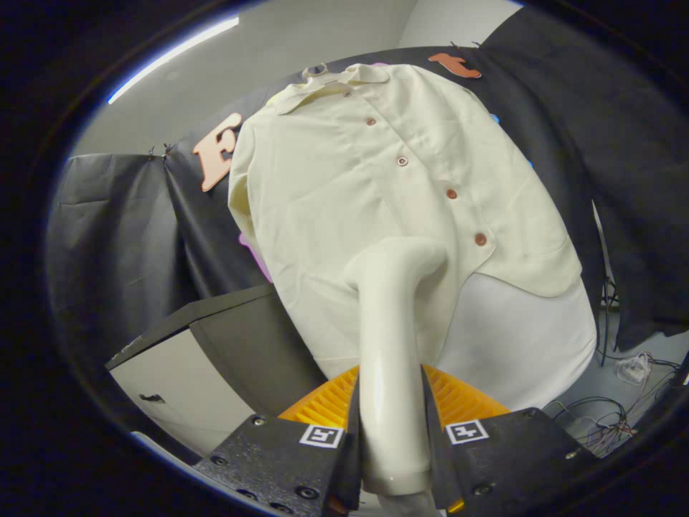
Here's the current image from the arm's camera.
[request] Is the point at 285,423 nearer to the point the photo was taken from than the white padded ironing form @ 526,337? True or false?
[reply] True.
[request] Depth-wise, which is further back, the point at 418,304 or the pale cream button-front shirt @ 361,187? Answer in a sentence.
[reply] Ranking the point at 418,304 and the pale cream button-front shirt @ 361,187 by depth, the farther comes out as the pale cream button-front shirt @ 361,187.
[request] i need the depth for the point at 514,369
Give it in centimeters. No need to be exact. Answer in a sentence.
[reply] The distance between the lens and the point at 514,369 is 22 cm.
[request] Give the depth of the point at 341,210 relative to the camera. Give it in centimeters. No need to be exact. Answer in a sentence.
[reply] Looking through the camera, the point at 341,210 is about 29 cm away.
